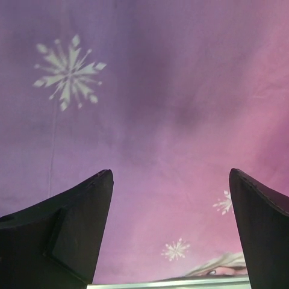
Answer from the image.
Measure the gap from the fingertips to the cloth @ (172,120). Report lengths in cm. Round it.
4 centimetres
